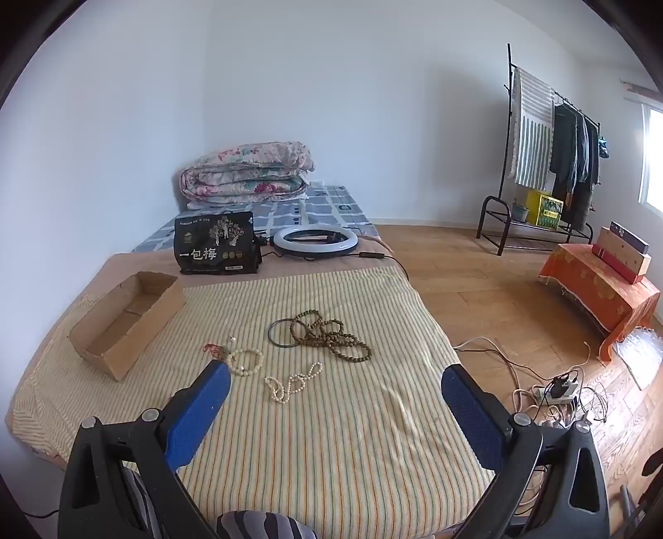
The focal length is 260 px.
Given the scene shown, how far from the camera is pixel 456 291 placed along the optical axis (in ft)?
3.811

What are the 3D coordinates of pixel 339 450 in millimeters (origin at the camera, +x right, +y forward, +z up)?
(8, 262, -195)

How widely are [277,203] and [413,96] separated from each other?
1.306 meters

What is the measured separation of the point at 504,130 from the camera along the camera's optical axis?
4.959 ft

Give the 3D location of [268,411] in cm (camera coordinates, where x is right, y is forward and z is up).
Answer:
(-8.7, 30.6, -16.5)

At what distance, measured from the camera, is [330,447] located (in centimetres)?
26.6

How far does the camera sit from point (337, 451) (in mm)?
261

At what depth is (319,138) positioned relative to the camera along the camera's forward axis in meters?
1.548

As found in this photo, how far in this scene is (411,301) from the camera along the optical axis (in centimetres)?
52.3

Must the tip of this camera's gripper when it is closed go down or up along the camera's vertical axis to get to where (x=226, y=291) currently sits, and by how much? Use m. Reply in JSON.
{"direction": "up", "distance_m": 0.028}

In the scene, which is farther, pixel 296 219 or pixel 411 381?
pixel 296 219

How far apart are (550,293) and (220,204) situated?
2002 mm

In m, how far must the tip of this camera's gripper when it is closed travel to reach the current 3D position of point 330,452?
0.207

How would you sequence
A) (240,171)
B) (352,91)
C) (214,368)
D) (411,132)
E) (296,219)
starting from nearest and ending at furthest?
(214,368) → (296,219) → (240,171) → (352,91) → (411,132)

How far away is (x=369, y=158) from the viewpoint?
1.660 metres

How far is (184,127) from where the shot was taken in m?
1.122

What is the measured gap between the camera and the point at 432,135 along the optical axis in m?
1.580

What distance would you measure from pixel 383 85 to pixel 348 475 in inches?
79.50

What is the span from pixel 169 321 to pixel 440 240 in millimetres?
1763

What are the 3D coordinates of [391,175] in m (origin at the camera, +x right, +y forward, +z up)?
(0.433, 1.742, 0.842)

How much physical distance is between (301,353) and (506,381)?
0.729 meters

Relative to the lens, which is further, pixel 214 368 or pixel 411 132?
pixel 411 132

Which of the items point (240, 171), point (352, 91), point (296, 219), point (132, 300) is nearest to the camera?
point (132, 300)

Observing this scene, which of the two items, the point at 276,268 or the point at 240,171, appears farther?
the point at 240,171

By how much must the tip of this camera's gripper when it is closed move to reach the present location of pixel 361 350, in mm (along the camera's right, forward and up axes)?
(45, 280, -67)

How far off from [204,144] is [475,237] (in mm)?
2216

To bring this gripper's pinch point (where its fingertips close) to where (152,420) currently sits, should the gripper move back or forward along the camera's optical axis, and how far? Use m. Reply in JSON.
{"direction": "back", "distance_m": 0.071}
